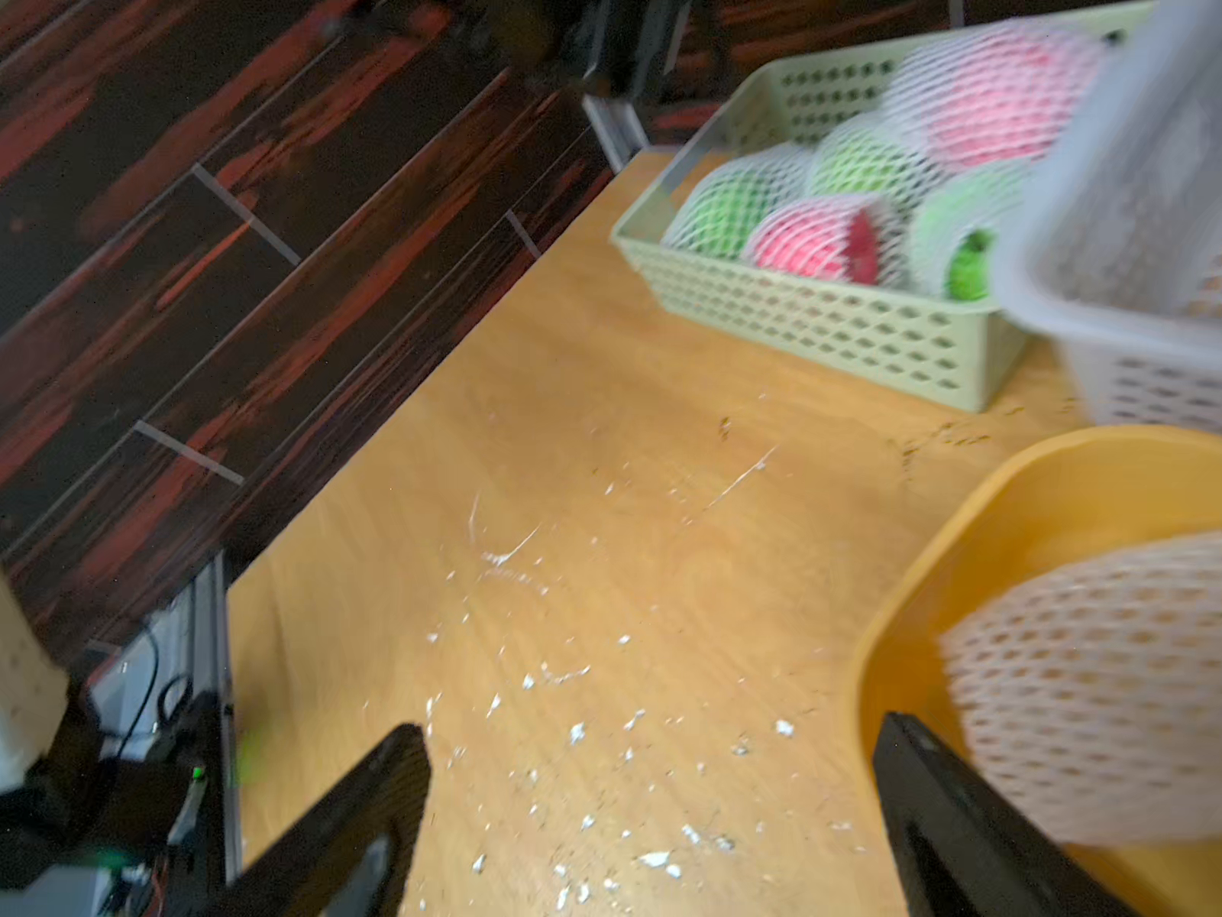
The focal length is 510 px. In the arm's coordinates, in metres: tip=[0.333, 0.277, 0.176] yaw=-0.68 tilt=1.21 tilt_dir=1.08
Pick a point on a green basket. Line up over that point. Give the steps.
Green basket: at (936, 348)
Going straight down, the gripper lands at: (830, 845)
Gap right in the picture ≈ 0.102 m
Gap up in the picture ≈ 0.182 m
Picture right, in the arm's axes = (cos(yaw), sin(yaw)) = (cos(-0.68), sin(-0.68)) = (0.778, -0.629)
Picture up, in the arm's axes = (-sin(yaw), cos(yaw)) = (0.629, 0.778)
Move = gap right * picture right + gap up * picture up = 0.102 * (0.778, -0.629) + 0.182 * (0.629, 0.778) = (0.194, 0.077) m
New position = tip + move = (0.333, 0.277) + (0.194, 0.077) = (0.527, 0.354) m
Length of the move = sqrt(0.194^2 + 0.077^2) = 0.209 m
Lined up before moving (within 0.02 m)? 0.209 >= 0.02, so no
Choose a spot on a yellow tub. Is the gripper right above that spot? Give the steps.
Yellow tub: at (1104, 488)
Going straight down, the gripper lands at: (830, 845)
Gap right in the picture ≈ 0.132 m
Gap up in the picture ≈ 0.095 m
Picture right, in the arm's axes = (cos(yaw), sin(yaw)) = (cos(-0.68), sin(-0.68)) = (0.778, -0.629)
Picture up, in the arm's axes = (-sin(yaw), cos(yaw)) = (0.629, 0.778)
Move = gap right * picture right + gap up * picture up = 0.132 * (0.778, -0.629) + 0.095 * (0.629, 0.778) = (0.162, -0.009) m
New position = tip + move = (0.333, 0.277) + (0.162, -0.009) = (0.495, 0.268) m
Length of the move = sqrt(0.162^2 + (-0.009)^2) = 0.162 m
Lined up (within 0.02 m)? 0.162 >= 0.02, so no
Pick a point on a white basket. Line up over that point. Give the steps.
White basket: at (1181, 256)
Going straight down, the gripper lands at: (830, 845)
Gap right in the picture ≈ 0.223 m
Gap up in the picture ≈ 0.215 m
Picture right, in the arm's axes = (cos(yaw), sin(yaw)) = (cos(-0.68), sin(-0.68)) = (0.778, -0.629)
Picture up, in the arm's axes = (-sin(yaw), cos(yaw)) = (0.629, 0.778)
Move = gap right * picture right + gap up * picture up = 0.223 * (0.778, -0.629) + 0.215 * (0.629, 0.778) = (0.309, 0.027) m
New position = tip + move = (0.333, 0.277) + (0.309, 0.027) = (0.642, 0.304) m
Length of the move = sqrt(0.309^2 + 0.027^2) = 0.310 m
Lined up before moving (within 0.02 m)? 0.310 >= 0.02, so no
